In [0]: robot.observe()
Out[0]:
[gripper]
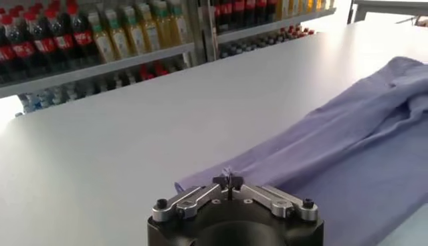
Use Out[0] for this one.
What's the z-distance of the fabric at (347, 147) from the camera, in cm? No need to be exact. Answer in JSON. {"value_cm": 29}
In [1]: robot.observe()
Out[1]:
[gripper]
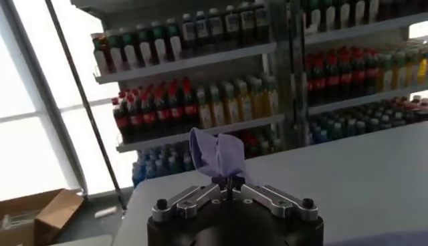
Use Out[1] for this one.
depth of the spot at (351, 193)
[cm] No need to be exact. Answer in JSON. {"value_cm": 45}
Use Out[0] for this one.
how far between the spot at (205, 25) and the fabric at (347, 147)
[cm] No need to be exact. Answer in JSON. {"value_cm": 89}
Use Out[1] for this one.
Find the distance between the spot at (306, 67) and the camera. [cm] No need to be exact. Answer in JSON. {"value_cm": 111}
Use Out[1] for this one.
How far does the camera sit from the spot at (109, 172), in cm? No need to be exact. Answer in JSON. {"value_cm": 109}
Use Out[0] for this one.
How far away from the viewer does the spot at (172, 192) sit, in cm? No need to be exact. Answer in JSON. {"value_cm": 28}
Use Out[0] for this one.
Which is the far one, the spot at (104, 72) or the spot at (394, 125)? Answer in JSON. {"value": "spot at (104, 72)"}
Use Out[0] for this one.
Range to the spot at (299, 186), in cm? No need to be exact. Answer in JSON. {"value_cm": 26}
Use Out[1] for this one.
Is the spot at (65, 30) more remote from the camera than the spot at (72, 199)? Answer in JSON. {"value": false}
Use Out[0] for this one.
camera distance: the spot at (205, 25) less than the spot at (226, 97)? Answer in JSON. {"value": false}
